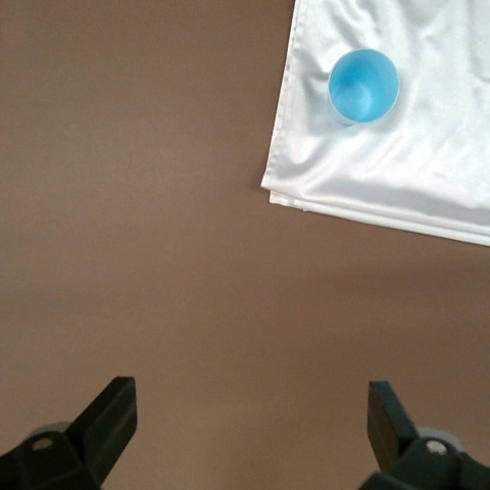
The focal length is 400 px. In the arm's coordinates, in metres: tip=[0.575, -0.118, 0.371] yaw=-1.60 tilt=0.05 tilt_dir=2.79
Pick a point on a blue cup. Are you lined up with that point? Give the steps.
Blue cup: pixel (363, 81)
Going straight down, the gripper lands at: (274, 257)
Gap right in the image ≈ 0.117 m
Gap up in the image ≈ 0.220 m
Image right, in the arm's axes = (cos(yaw), sin(yaw)) = (cos(-1.60), sin(-1.60)) = (-0.029, -1.000)
Image up, in the arm's axes = (-sin(yaw), cos(yaw)) = (1.000, -0.029)
Move = gap right × image right + gap up × image up = 0.117 × (-0.029, -1.000) + 0.220 × (1.000, -0.029) = (0.217, -0.123) m
Goal = tip + move = (0.575, -0.118) + (0.217, -0.123) = (0.792, -0.241) m
Length of the move = √(0.217² + (-0.123)²) = 0.249 m
Lined up (within 0.02 m)? 0.249 ≥ 0.02, so no
